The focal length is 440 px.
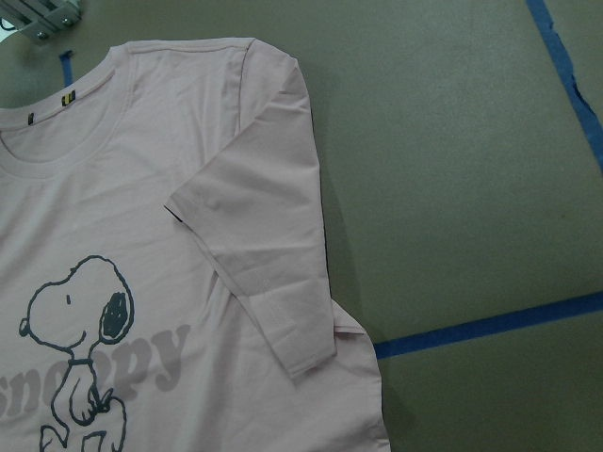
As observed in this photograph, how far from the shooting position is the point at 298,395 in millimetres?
292

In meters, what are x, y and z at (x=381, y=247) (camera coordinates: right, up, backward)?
(0.053, -0.015, -0.296)

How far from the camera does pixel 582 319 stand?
0.248 m

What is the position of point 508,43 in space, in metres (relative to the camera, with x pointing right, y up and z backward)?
(0.140, 0.123, -0.297)

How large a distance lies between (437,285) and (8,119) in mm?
452

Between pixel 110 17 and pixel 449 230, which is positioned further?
pixel 110 17

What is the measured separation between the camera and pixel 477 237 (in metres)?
0.276

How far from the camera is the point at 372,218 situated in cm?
30.2

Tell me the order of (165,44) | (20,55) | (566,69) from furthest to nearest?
(20,55) > (165,44) > (566,69)

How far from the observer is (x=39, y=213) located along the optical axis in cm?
40.5

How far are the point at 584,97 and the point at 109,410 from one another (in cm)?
40.0

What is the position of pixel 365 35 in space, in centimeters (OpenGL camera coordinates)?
(4.8, 14.6, -33.5)

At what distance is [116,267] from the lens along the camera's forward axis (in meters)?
0.363

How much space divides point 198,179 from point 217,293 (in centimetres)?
9.3

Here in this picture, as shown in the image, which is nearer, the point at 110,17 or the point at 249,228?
the point at 249,228

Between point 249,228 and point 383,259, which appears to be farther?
point 249,228

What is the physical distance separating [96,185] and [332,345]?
255 mm

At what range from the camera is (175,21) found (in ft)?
1.323

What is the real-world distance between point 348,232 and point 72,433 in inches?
10.59

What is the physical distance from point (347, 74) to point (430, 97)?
0.066 meters

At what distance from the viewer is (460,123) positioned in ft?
0.971

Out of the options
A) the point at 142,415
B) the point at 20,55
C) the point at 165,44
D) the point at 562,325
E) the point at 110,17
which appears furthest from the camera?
the point at 20,55

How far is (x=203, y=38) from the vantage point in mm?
388
